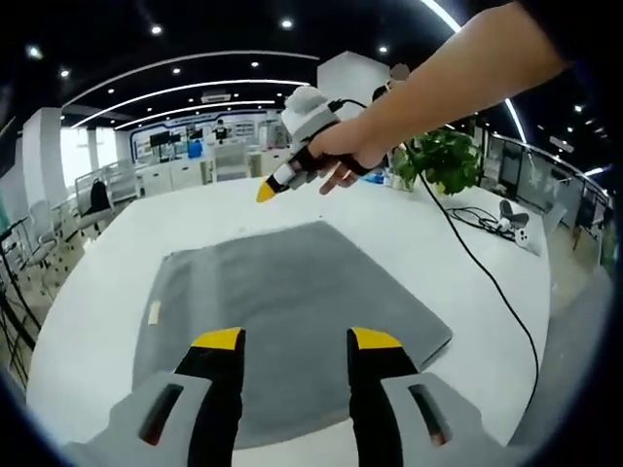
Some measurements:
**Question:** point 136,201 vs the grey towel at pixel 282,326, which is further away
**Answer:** I think point 136,201.

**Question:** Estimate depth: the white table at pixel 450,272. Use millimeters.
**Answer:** It's roughly 310 millimeters from the lens.

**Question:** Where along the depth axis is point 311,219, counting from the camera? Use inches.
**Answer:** Maybe 20.1 inches.

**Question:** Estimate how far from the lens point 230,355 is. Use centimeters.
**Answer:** Close to 7.8 centimeters.

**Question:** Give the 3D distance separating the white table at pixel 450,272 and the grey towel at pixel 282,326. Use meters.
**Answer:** About 0.309 meters.

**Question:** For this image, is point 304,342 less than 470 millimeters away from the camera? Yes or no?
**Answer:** Yes.

